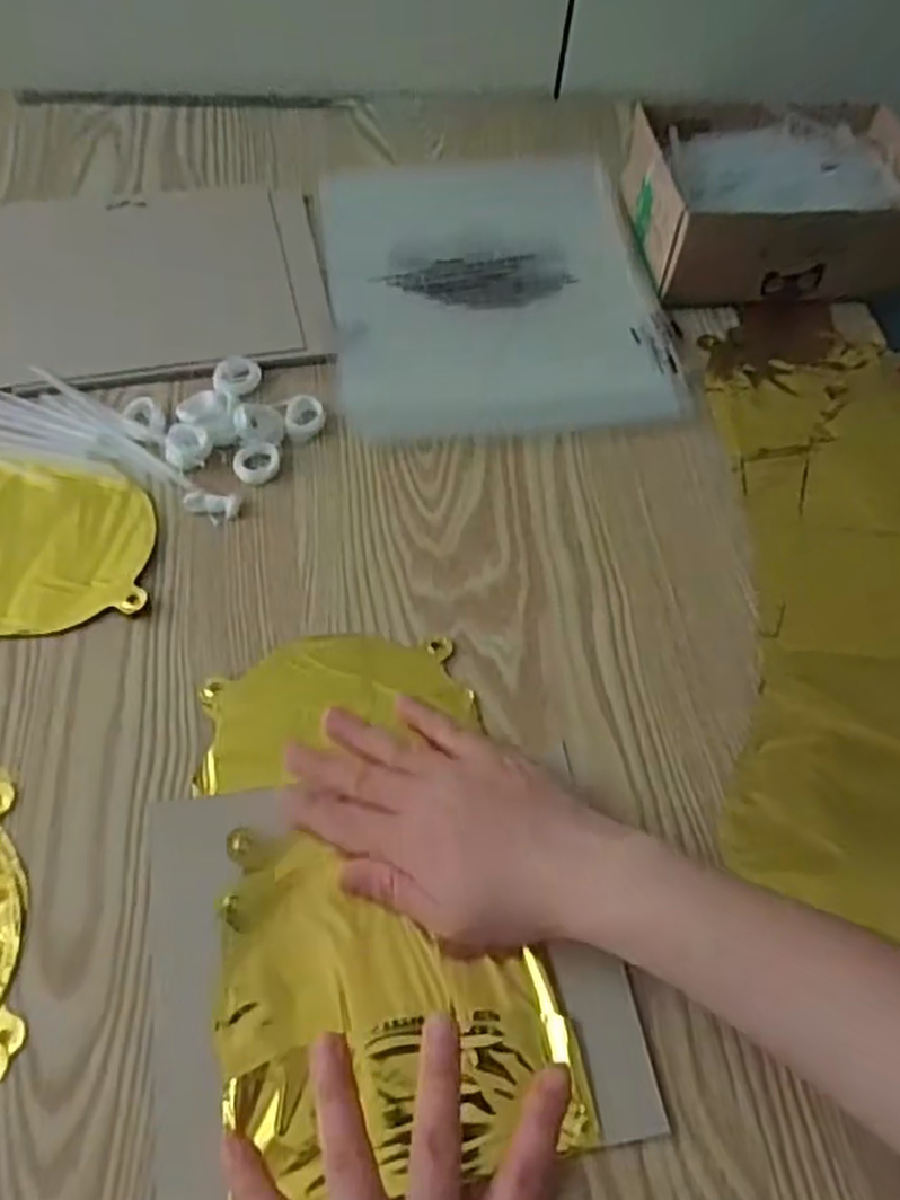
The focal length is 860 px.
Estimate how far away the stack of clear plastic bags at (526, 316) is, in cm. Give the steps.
Edges: (330, 307), (661, 307)
Real span: about 21.8 cm
Span in the image = 661 - 330 = 331 px
Distance = focal length * real span / span in the image = 860 * 21.8 / 331 = 56.6 cm
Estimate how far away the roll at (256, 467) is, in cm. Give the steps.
Edges: (232, 464), (281, 464)
Real span: about 2.7 cm
Span in the image = 281 - 232 = 49 px
Distance = focal length * real span / span in the image = 860 * 2.7 / 49 = 47.4 cm
